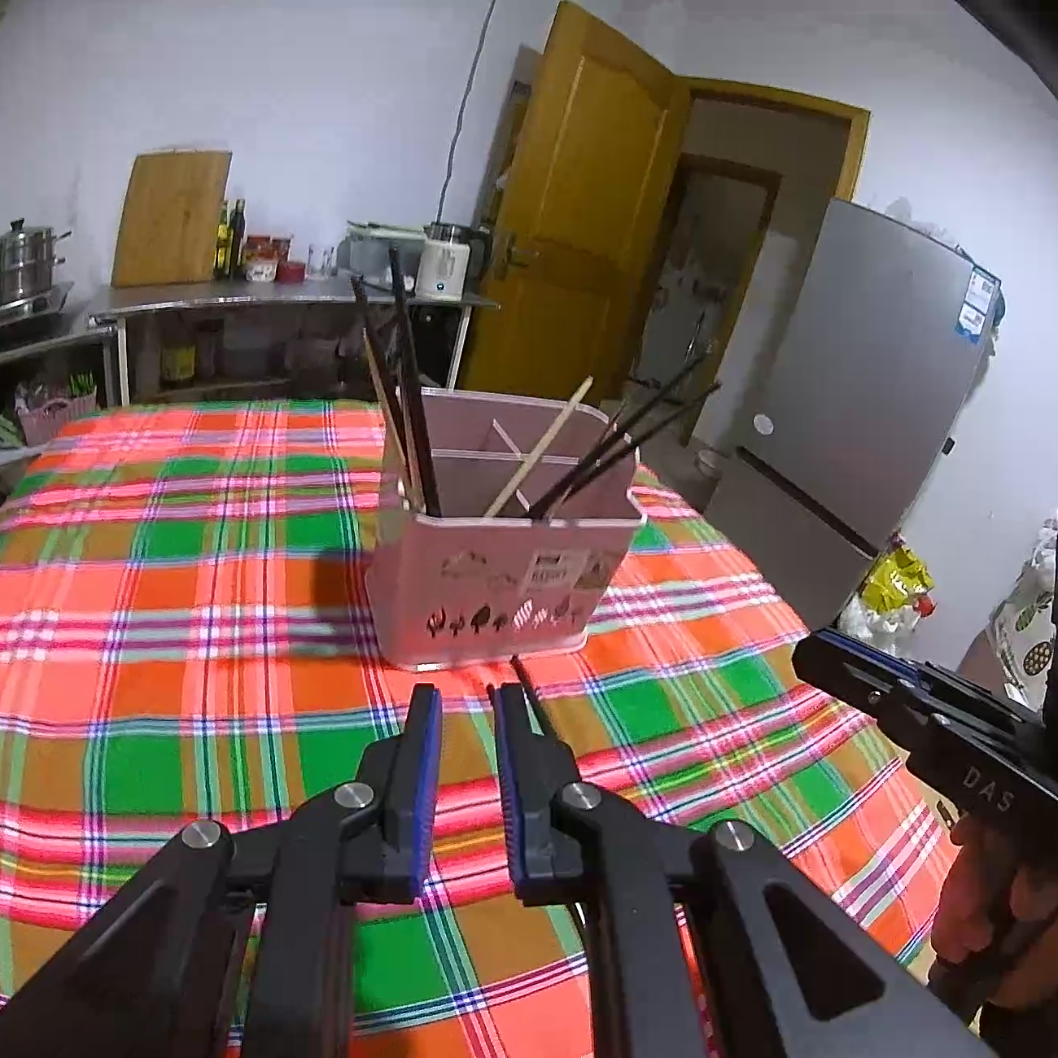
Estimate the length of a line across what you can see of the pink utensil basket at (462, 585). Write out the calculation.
Real span ≈ 17.4 cm
Opposite edges: (488, 660), (527, 398)
Apparent span = √((527 − 488)² + (660 − 398)²) = 265 px
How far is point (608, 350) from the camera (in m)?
2.03
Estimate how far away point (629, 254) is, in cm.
171.3
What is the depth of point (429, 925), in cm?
18.6
